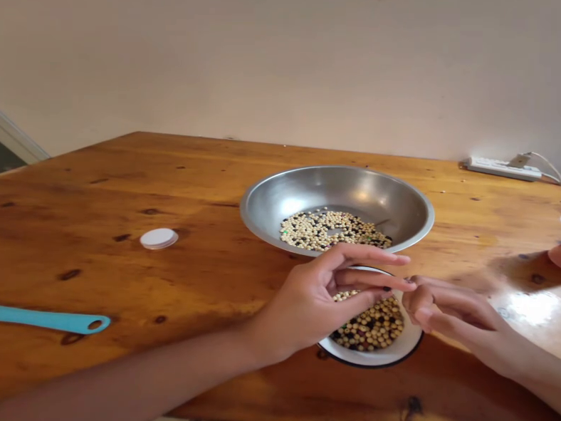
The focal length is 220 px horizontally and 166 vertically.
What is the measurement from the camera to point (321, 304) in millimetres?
150

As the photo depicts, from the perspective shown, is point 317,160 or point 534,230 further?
point 317,160

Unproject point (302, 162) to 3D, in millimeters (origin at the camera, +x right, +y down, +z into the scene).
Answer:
(58, -163, 579)

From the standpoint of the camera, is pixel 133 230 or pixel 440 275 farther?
pixel 133 230

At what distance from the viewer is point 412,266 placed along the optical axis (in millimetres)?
268

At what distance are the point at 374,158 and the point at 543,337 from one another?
555 mm

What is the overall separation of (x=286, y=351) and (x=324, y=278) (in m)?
0.07

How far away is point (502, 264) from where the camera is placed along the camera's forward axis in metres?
0.25

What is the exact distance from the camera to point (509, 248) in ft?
0.89

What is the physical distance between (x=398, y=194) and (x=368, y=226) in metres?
0.09

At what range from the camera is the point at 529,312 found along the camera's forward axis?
0.19 m

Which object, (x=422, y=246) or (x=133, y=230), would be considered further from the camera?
(x=133, y=230)

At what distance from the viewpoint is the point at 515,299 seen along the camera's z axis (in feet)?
0.68

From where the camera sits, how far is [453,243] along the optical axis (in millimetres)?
293

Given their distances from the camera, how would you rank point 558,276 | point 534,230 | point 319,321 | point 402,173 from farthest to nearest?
point 402,173 > point 534,230 > point 558,276 > point 319,321

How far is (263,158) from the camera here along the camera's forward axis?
1.961 feet

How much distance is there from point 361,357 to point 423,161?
0.61m

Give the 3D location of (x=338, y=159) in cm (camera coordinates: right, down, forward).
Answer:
(15.5, -18.3, 58.7)

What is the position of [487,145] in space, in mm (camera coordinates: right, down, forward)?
(566, -245, 510)

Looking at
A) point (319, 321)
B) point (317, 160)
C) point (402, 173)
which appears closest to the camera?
point (319, 321)

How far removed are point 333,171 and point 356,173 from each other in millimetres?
35

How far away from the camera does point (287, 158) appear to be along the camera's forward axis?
1.956 ft

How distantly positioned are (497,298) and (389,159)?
490mm
